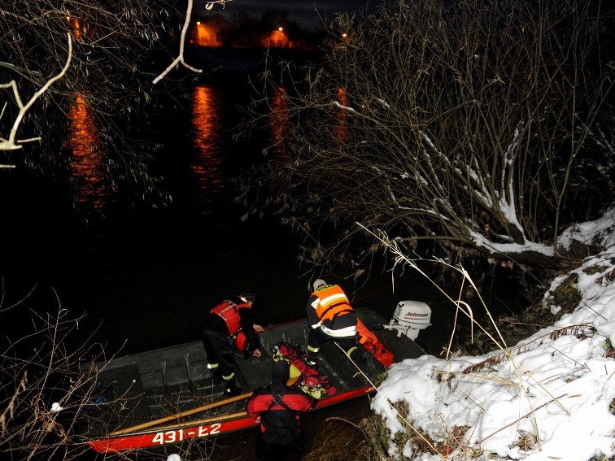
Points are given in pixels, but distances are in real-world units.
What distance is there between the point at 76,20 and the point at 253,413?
4853 millimetres

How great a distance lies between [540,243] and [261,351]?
5.16m

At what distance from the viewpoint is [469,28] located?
6.08 m

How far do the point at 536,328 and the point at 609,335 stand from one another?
2.20 m

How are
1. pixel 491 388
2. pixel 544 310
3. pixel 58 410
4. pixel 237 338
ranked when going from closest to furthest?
pixel 58 410 → pixel 491 388 → pixel 544 310 → pixel 237 338

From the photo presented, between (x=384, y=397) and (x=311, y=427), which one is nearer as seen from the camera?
(x=384, y=397)

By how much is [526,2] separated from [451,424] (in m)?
5.88

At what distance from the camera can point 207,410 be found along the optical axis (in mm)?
6025

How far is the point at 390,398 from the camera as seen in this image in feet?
15.4

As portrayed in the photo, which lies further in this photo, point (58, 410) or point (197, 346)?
point (197, 346)

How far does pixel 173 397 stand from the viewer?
6.72 m

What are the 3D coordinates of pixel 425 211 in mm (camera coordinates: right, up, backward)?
(1933, 307, -6909)

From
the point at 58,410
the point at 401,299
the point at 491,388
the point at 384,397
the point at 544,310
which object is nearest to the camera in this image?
the point at 58,410

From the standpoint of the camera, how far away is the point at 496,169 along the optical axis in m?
7.22

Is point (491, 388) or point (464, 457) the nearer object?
point (464, 457)

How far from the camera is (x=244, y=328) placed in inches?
265

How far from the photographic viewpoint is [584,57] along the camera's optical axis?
584 centimetres

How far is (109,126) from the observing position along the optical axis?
4.46 meters

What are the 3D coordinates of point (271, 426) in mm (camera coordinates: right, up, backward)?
(-457, -2488, -5377)

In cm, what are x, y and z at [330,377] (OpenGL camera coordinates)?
(40, -252, -724)

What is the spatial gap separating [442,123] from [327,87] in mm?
1960

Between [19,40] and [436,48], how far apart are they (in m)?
5.40

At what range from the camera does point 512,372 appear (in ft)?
12.5
